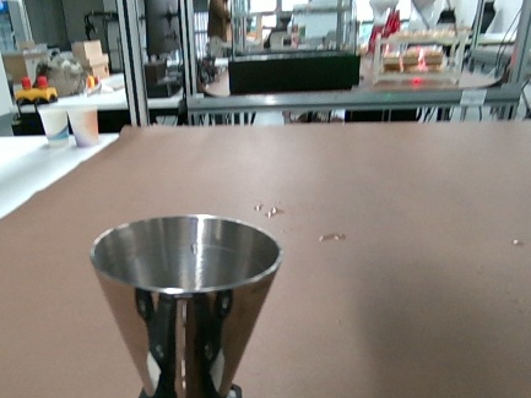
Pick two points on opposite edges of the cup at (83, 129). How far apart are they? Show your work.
Actual span ≈ 9.0 cm
Opposite edges: (82, 106), (84, 145)
Span in the image = √((84 − 82)² + (145 − 106)²) = 39 px
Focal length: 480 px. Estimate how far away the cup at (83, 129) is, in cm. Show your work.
Distance from the camera = focal length × actual span / span in the image = 480 × 9.0 / 39 = 110.8 cm
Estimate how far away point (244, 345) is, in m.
0.120
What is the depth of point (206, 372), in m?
0.114
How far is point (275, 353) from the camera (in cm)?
37.5
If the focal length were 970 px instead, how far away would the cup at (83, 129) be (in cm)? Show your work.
Distance from the camera = focal length × actual span / span in the image = 970 × 9.0 / 39 = 223.8 cm
